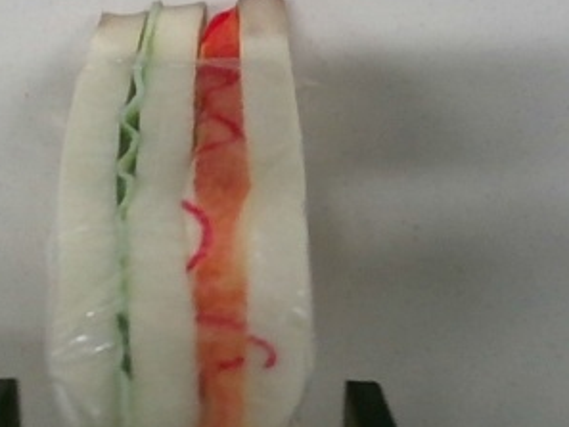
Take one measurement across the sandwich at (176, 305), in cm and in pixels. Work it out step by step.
Actual size ≈ 4.4 cm
Edges: (48, 305), (311, 307)
Apparent size = √((311 − 48)² + (307 − 305)²) = 263 px
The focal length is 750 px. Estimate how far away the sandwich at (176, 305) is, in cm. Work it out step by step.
Distance from the camera = focal length × actual size / apparent size = 750 × 4.4 / 263 = 12.5 cm
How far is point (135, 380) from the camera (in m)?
0.12
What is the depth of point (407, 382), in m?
0.21
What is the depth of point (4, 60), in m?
0.18
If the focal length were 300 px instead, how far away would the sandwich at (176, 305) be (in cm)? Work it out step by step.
Distance from the camera = focal length × actual size / apparent size = 300 × 4.4 / 263 = 5.0 cm
